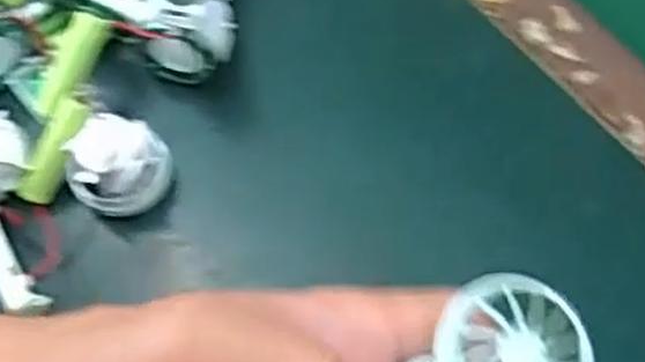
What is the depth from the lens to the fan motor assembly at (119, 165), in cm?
38.9
